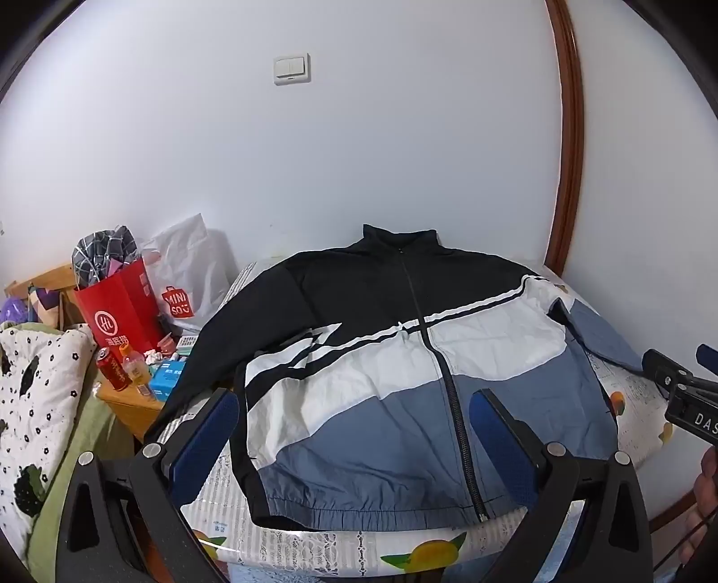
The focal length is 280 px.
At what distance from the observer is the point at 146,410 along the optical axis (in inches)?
20.74

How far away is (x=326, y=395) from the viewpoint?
34.9 centimetres

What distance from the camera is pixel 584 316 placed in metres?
0.50

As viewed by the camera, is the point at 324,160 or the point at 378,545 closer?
the point at 378,545

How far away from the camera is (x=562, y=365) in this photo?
36.9cm

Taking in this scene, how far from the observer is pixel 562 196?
64.1cm

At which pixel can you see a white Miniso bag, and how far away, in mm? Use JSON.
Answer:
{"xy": [189, 274], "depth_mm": 623}

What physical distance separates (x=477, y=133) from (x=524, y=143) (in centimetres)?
16.2

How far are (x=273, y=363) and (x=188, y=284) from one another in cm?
43.3

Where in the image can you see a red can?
[113, 368]

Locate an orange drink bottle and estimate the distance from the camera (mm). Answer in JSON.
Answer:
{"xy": [136, 366], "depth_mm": 480}

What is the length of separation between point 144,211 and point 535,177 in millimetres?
1201

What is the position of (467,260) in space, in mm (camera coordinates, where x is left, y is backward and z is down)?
(-297, -687, -134)

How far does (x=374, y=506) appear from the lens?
22.1 cm

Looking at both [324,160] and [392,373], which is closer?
[392,373]

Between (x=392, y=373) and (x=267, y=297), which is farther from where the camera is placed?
(x=267, y=297)

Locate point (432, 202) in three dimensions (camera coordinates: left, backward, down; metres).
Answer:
(-0.206, -0.684, -0.291)

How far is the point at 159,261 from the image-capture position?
22.41 inches

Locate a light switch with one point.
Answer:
(292, 68)

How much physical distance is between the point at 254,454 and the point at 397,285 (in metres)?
0.45

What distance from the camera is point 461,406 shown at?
315mm

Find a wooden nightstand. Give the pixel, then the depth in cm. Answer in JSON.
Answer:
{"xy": [130, 406], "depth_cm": 52.6}

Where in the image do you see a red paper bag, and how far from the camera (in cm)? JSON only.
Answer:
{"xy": [119, 310], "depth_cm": 54.0}
